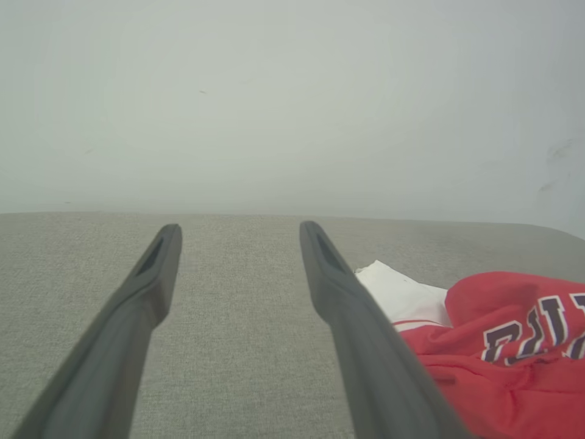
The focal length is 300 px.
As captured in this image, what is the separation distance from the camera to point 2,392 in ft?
0.59

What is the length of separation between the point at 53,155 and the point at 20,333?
40.8 cm

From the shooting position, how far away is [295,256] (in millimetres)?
373

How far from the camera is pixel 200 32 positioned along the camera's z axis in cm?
45.7

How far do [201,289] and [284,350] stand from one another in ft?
0.34

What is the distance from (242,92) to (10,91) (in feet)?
1.29

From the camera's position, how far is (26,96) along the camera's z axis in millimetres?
435

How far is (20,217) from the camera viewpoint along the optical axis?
14.87 inches

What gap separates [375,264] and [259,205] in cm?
33.6

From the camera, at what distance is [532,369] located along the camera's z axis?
20.4 centimetres

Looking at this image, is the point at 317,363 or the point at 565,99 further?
the point at 565,99

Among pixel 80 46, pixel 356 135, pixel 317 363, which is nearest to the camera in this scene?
pixel 317 363

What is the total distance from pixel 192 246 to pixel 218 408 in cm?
20.0

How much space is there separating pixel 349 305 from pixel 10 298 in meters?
0.33

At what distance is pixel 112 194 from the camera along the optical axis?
55.3cm

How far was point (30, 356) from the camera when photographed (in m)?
0.21

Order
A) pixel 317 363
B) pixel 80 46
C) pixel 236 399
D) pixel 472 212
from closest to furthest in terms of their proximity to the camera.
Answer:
pixel 236 399
pixel 317 363
pixel 80 46
pixel 472 212

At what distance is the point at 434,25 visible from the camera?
1.775 feet

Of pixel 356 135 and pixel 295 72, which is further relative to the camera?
pixel 356 135

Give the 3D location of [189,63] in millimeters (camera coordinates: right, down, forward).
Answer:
(-172, -264, 475)

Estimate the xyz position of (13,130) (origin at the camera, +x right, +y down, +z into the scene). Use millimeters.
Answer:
(-491, -158, 455)

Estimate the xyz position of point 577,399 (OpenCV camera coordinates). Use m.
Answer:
(0.168, 0.106, 0.188)

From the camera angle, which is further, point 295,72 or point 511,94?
point 511,94
